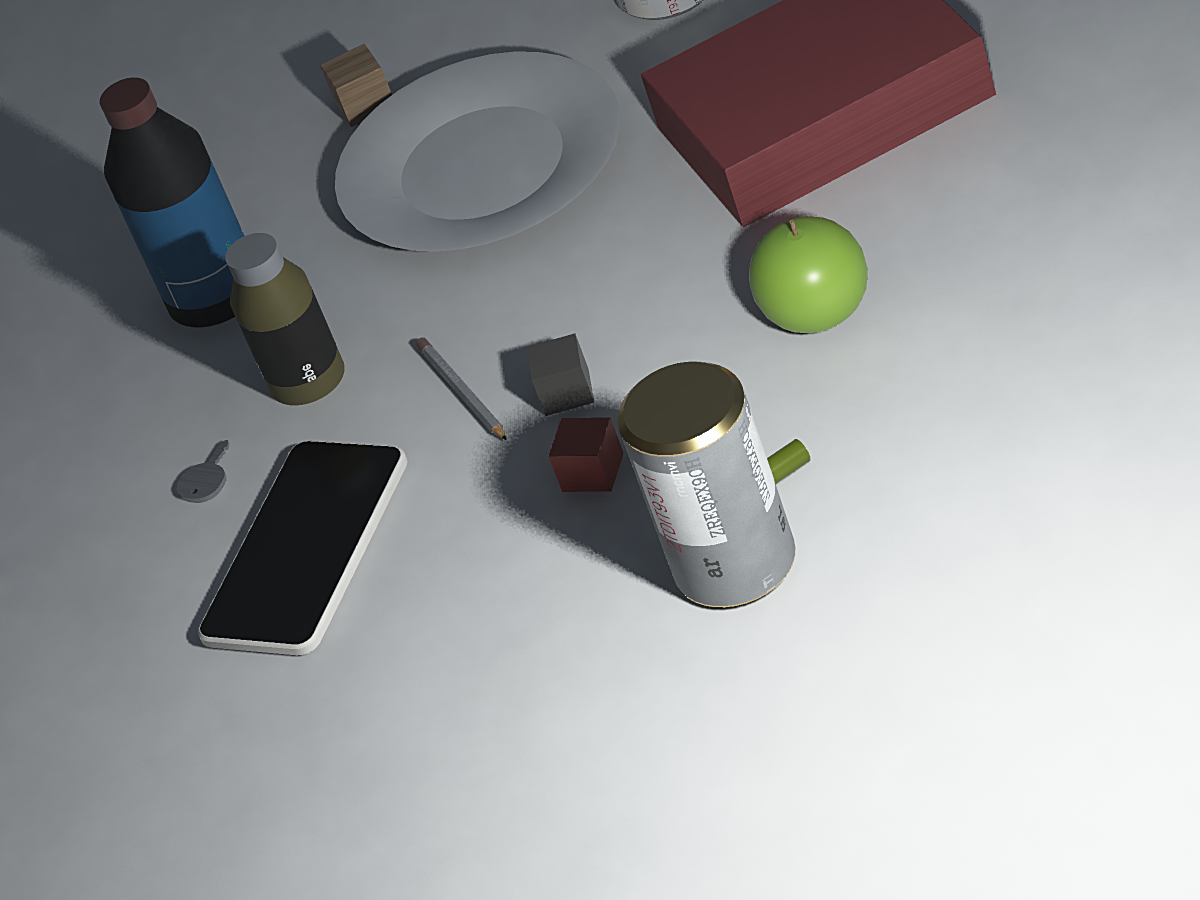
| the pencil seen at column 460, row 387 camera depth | 2.1 m |
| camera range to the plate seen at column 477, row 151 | 2.3 m |
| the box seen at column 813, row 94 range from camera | 2.2 m |
